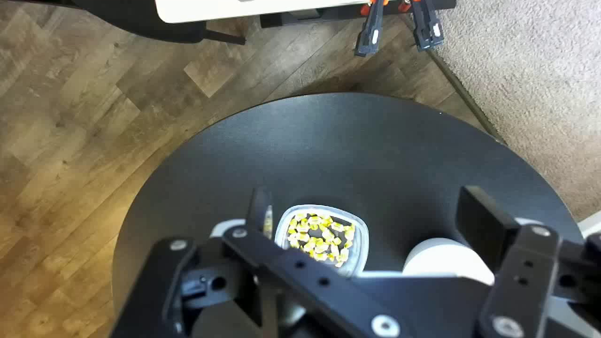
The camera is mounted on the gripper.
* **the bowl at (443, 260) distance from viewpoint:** 0.650 m.
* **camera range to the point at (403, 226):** 0.680 m.
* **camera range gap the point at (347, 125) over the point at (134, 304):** 0.558 m.
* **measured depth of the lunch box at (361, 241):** 0.691 m.
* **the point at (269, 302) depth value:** 0.097 m.
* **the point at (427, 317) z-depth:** 0.082 m.
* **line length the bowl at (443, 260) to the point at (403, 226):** 0.094 m.
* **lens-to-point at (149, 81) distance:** 1.555 m.
